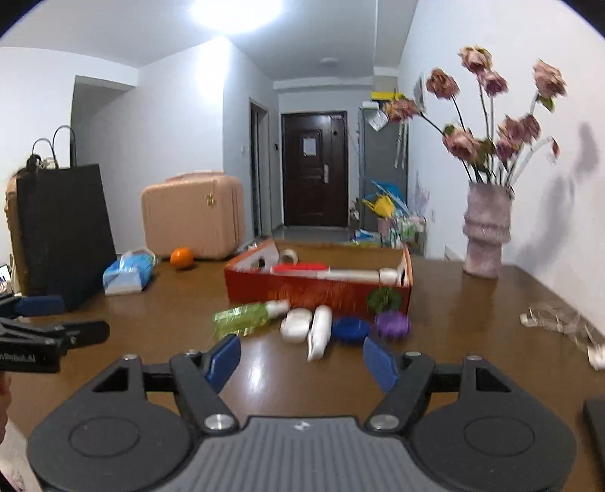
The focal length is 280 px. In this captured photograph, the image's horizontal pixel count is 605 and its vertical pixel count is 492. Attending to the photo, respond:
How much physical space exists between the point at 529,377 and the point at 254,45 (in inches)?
153.05

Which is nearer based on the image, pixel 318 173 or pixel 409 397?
pixel 409 397

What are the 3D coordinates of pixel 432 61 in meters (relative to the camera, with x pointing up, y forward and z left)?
(1.496, 1.431, -0.923)

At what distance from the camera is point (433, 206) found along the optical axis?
6.083 feet

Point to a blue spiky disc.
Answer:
[351, 328]

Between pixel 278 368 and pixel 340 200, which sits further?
pixel 340 200

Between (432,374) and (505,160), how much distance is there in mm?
627

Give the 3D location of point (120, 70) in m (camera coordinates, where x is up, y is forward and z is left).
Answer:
(2.516, 2.275, 2.285)

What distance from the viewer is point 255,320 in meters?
0.43

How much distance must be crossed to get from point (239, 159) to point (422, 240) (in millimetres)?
2332

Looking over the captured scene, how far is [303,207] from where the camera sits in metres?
5.02

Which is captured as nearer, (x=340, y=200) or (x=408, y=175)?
(x=408, y=175)

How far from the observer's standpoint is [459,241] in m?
1.34

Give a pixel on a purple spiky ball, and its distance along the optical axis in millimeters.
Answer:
[393,324], 395 millimeters

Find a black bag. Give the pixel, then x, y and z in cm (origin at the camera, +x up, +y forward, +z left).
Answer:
(64, 231), at (9.2, 46.2, 54.1)

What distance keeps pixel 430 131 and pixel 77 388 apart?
2344 mm

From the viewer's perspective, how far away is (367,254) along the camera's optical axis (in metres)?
0.64

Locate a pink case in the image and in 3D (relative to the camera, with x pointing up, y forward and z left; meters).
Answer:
(192, 214), at (0.159, 0.729, 0.307)

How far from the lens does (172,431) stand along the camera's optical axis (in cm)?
5.2

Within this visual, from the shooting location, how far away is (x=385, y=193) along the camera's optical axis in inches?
102.57

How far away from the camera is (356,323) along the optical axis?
387mm

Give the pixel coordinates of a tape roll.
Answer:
[287, 256]

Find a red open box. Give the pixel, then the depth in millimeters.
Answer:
(302, 293), 466 millimeters
